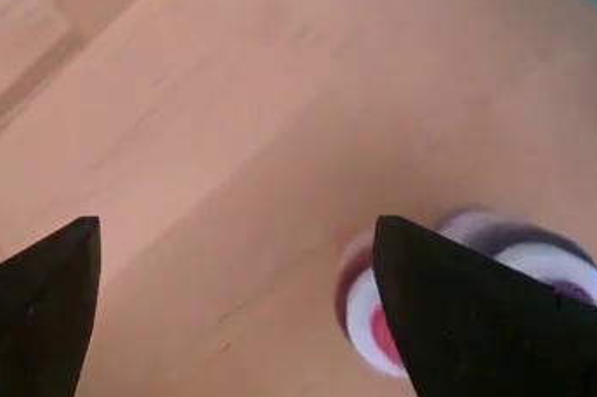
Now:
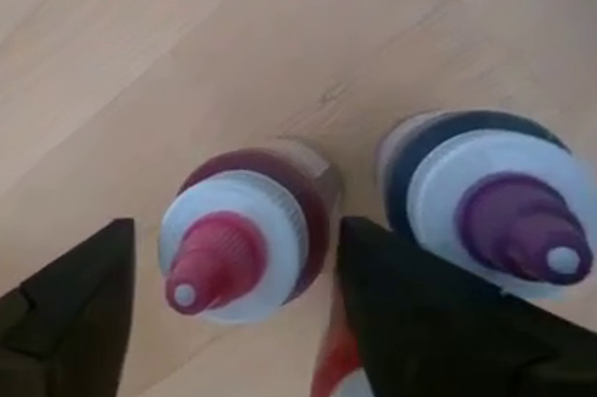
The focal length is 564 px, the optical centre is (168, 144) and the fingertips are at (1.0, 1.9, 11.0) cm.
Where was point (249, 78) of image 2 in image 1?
[322, 176]
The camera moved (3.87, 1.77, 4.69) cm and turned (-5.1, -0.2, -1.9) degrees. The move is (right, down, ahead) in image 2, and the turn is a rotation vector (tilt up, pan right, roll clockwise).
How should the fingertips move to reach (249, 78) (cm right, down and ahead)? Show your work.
Match in image 1: (322, 176)
Lens distortion: small
With the camera's turn undone = (322, 176) rotated by (5.1, 0.2, 1.9) degrees = (324, 131)
Disparity in x = 324 - 249 = 75 px
Pixels from centre = 324 - 168 = 156 px
Depth = (focal length * move right - pixels from centre * move ahead) / disparity = (564 * 3.87 - 156 * 4.69) / 75 = (2182.68 - 731.64) / 75 = 1451.04 / 75 = 19.3 cm
Right of the camera = (x - centre x) * depth / focal length = (249 - 168) * 19.3 / 564 = 2.8 cm
Down from the camera = (y - centre y) * depth / focal length = (78 - 144) * 19.3 / 564 = -2.3 cm
From the fingertips = (right, down, depth) - fingertips = (2.8, -2.3, 19.3) - (1.0, 1.9, 11.0) = (1.8, -4.2, 8.3) cm
Would the fingertips close on that exact spot? no
